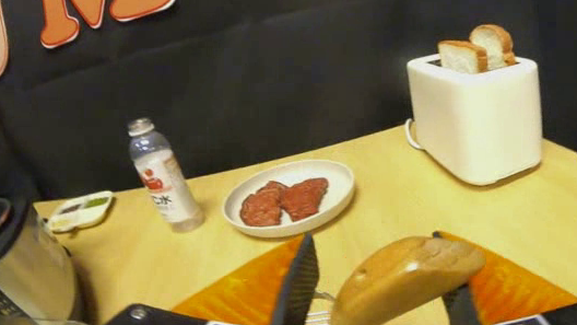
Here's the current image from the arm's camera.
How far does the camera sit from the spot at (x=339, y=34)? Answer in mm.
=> 629 mm.
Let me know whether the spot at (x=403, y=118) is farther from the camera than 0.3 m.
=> Yes.
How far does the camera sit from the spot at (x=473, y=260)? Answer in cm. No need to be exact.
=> 10 cm.
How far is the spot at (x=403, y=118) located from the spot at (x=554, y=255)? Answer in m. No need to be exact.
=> 0.51 m.
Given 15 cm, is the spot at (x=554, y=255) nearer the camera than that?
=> No.
